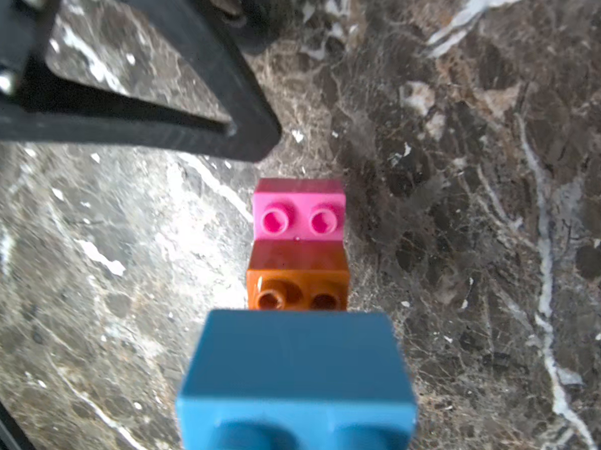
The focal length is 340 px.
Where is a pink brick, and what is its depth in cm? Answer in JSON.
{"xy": [299, 206], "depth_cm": 11.5}
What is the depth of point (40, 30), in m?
0.07
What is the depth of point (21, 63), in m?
0.07
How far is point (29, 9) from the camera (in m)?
0.06
